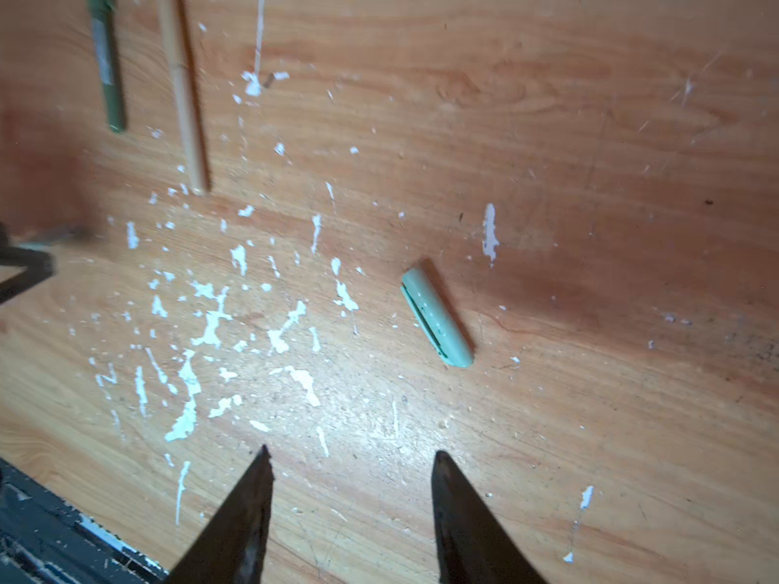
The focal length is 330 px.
fingers to the pale green cap forward along the gripper's axis (centimetres) = 9
the pale green cap lateral offset from jaws (centimetres; use signs: + is right) = 5
